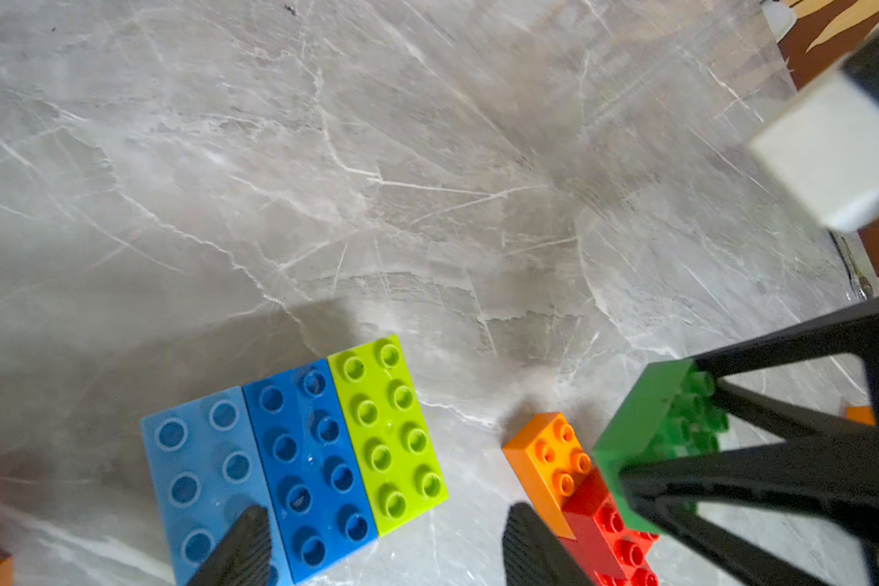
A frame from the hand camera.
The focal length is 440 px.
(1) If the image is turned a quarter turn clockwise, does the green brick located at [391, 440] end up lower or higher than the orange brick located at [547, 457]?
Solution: higher
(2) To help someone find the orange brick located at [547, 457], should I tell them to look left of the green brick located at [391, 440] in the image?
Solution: no
